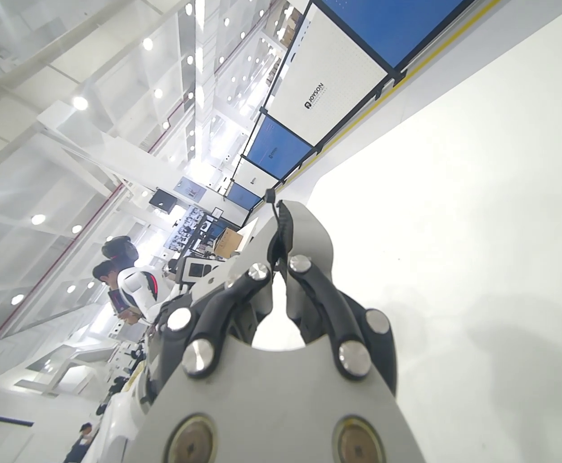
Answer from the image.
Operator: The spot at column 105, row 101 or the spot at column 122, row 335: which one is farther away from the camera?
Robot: spot at column 122, row 335
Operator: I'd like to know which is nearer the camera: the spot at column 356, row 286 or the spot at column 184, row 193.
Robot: spot at column 356, row 286
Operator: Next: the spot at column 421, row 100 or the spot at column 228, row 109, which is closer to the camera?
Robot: spot at column 421, row 100
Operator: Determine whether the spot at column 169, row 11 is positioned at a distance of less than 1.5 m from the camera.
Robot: no
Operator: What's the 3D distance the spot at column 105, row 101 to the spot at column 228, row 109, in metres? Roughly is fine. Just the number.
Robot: 2.6
